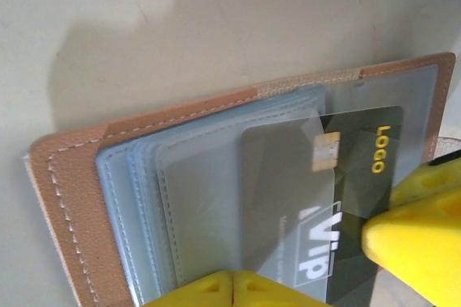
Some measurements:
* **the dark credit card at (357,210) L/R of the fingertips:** right
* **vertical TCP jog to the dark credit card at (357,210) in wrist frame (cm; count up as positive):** +1.2
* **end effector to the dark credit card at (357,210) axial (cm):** 2.4
